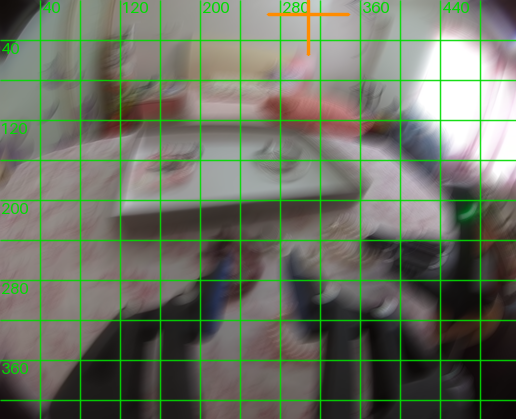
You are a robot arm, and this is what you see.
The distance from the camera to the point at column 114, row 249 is 6.2 inches.
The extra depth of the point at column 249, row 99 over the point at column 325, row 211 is 53.3 inches.
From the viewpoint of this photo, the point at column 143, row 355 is 1.8 inches away.
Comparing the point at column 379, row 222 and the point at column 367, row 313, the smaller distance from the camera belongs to the point at column 367, row 313.
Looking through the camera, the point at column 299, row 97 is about 47.0 inches away.
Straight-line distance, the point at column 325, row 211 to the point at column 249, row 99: 67.0 inches.
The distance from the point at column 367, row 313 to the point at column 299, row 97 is 56.0 inches.
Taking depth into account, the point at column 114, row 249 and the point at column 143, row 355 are 6.0 inches apart.
